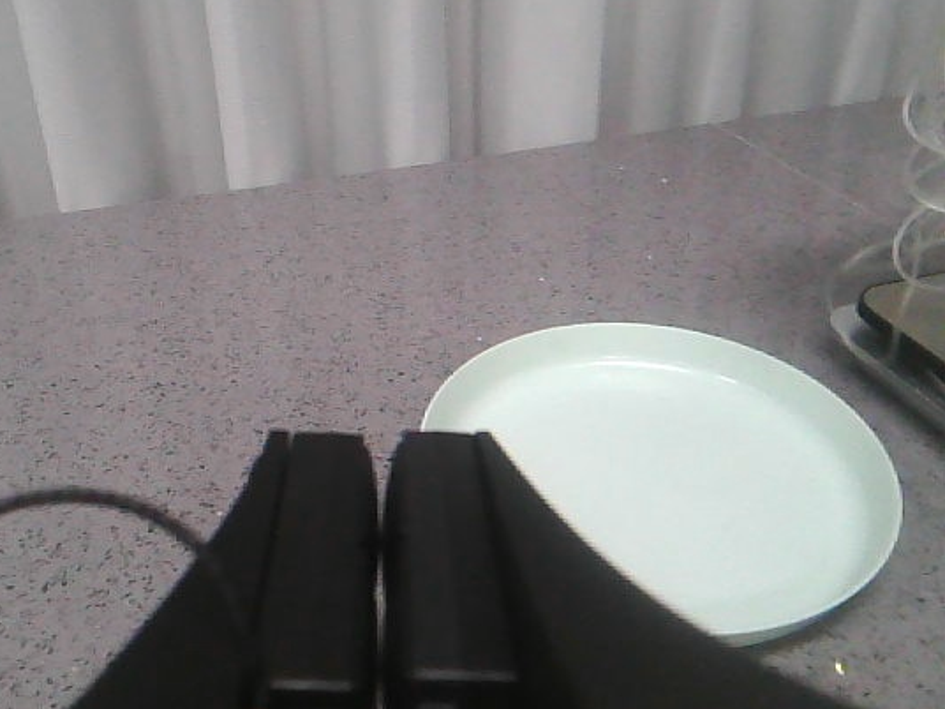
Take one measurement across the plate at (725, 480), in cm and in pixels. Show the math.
Real size ≈ 18.0 cm
Opposite edges: (525, 335), (865, 584)
Apparent size = √((865 - 525)² + (584 - 335)²) = 421 px
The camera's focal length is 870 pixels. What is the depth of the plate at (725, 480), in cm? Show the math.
Distance = focal length × real size / apparent size = 870 × 18.0 / 421 = 37.2 cm
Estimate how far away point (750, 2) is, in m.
0.705
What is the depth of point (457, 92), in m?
0.699
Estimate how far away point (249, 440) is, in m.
0.404
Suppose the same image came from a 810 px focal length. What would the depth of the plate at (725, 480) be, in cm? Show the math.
Distance = focal length × real size / apparent size = 810 × 18.0 / 421 = 34.6 cm
